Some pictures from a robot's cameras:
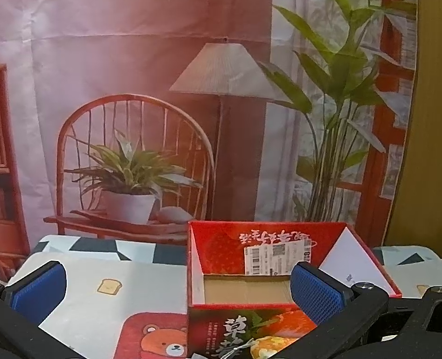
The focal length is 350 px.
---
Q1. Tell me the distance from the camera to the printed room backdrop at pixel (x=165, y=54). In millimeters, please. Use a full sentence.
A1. The camera's distance to the printed room backdrop at pixel (x=165, y=54) comes out to 723 mm.

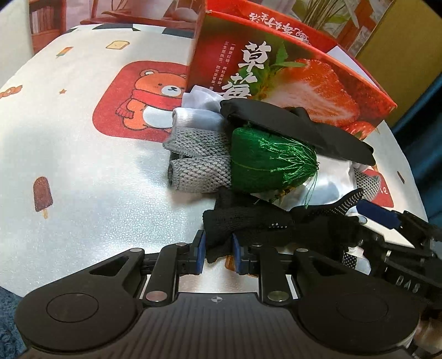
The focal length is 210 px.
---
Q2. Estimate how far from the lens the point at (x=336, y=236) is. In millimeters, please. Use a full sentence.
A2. From the lens, the point at (x=336, y=236) is about 141 mm away.

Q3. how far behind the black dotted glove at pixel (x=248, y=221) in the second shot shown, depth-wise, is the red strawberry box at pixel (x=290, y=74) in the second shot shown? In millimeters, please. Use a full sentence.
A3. Seen from the camera, the red strawberry box at pixel (x=290, y=74) in the second shot shown lies further off than the black dotted glove at pixel (x=248, y=221) in the second shot shown by about 46 mm.

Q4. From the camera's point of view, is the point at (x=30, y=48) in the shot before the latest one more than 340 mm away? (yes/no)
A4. yes

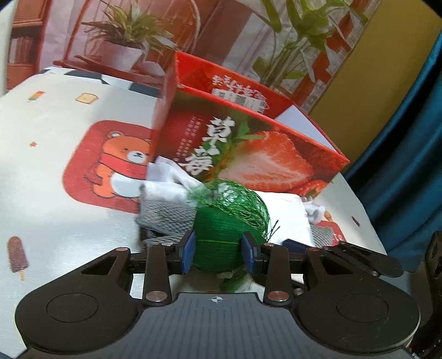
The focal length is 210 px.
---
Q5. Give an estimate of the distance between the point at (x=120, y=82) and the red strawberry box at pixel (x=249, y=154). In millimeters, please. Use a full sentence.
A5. The real-world distance between the point at (x=120, y=82) and the red strawberry box at pixel (x=249, y=154) is approximately 387 mm.

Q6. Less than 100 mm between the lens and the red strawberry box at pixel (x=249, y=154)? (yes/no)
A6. no

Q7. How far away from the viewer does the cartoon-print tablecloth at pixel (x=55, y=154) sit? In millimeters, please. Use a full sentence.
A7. As far as I can tell, the cartoon-print tablecloth at pixel (x=55, y=154) is 199 mm from the camera.

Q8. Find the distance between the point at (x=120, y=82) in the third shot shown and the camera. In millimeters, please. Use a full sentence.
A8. In camera coordinates, the point at (x=120, y=82) in the third shot shown has a depth of 420 mm.

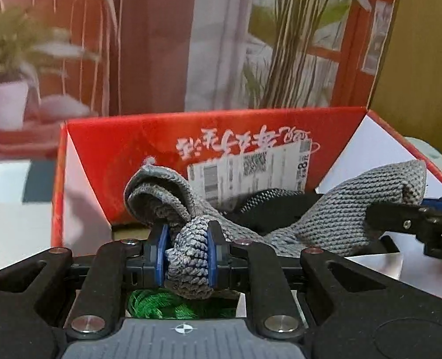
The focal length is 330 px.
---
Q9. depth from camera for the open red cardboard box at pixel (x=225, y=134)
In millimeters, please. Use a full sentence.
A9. The z-distance from the camera to the open red cardboard box at pixel (x=225, y=134) is 274 mm.

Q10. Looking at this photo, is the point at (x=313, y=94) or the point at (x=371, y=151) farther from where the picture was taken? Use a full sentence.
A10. Out of the point at (x=313, y=94) and the point at (x=371, y=151), the one further from the camera is the point at (x=313, y=94).

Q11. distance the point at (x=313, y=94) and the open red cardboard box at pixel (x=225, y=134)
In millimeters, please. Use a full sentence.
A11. From the point at (x=313, y=94) to the open red cardboard box at pixel (x=225, y=134) it is 356 mm.

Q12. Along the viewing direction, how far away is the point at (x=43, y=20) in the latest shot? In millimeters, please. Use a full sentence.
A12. Relative to the camera, the point at (x=43, y=20) in the latest shot sits at a depth of 364 mm.

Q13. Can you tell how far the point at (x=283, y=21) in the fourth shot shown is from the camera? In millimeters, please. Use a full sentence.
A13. The point at (x=283, y=21) in the fourth shot shown lies at roughly 469 mm from the camera.

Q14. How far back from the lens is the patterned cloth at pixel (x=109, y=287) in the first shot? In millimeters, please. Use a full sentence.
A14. The estimated depth of the patterned cloth at pixel (x=109, y=287) in the first shot from the camera is 596 mm.

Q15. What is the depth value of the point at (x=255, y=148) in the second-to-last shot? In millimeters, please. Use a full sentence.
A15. The distance from the camera to the point at (x=255, y=148) in the second-to-last shot is 243 mm.

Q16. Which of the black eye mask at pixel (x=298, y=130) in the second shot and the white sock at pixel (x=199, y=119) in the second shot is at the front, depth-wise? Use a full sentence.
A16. Between the black eye mask at pixel (x=298, y=130) in the second shot and the white sock at pixel (x=199, y=119) in the second shot, the lens is nearest to the black eye mask.

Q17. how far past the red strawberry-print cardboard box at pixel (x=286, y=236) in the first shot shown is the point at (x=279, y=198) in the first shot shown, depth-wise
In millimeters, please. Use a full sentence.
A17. Measured from the camera, the point at (x=279, y=198) in the first shot shown sits behind the red strawberry-print cardboard box at pixel (x=286, y=236) in the first shot shown by 243 mm.

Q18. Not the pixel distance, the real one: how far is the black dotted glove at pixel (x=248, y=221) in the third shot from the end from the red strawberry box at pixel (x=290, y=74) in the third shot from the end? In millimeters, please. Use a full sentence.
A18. From the black dotted glove at pixel (x=248, y=221) in the third shot from the end to the red strawberry box at pixel (x=290, y=74) in the third shot from the end it is 161 mm.

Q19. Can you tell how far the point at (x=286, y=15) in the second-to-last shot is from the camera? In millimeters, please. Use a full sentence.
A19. In camera coordinates, the point at (x=286, y=15) in the second-to-last shot has a depth of 450 mm.

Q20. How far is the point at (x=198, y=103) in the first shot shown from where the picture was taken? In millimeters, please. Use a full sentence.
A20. The image puts the point at (x=198, y=103) in the first shot shown at a depth of 768 mm.

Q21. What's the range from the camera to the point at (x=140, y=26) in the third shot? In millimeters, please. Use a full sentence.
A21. Seen from the camera, the point at (x=140, y=26) in the third shot lies at a depth of 436 mm.

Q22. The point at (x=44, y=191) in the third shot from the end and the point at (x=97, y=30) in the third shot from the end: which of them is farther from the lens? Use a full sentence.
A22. When the point at (x=44, y=191) in the third shot from the end and the point at (x=97, y=30) in the third shot from the end are compared by camera distance, the farther is the point at (x=97, y=30) in the third shot from the end.

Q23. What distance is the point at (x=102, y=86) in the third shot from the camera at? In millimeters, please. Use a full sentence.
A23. The range from the camera to the point at (x=102, y=86) in the third shot is 364 mm.

